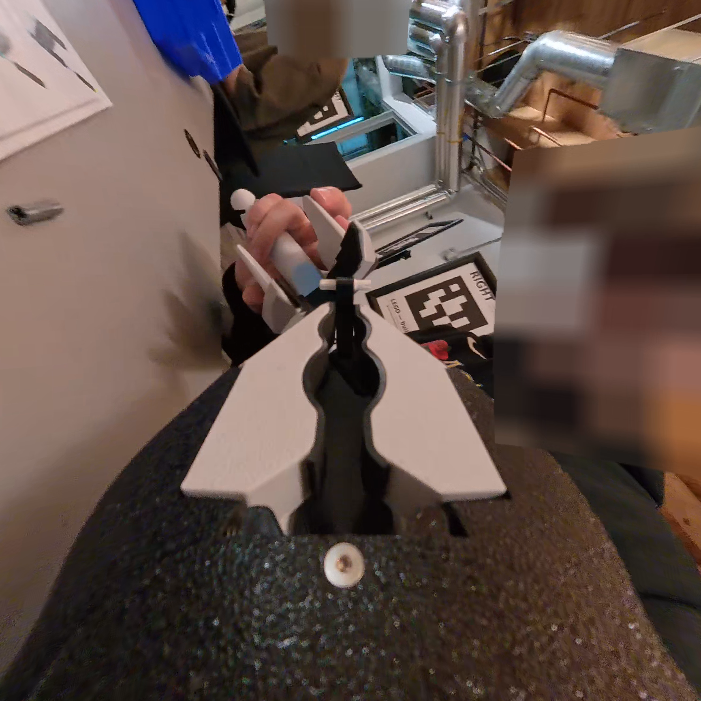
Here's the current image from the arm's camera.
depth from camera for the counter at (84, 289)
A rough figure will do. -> around 158 millimetres
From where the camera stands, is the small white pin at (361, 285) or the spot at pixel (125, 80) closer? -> the small white pin at (361, 285)
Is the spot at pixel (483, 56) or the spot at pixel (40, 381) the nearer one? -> the spot at pixel (40, 381)
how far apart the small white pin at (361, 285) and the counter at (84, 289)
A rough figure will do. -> around 136 millimetres
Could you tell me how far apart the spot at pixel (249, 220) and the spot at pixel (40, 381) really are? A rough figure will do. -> around 162 millimetres
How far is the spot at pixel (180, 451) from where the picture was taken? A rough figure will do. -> around 72 millimetres
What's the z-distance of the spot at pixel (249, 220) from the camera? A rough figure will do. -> around 235 millimetres
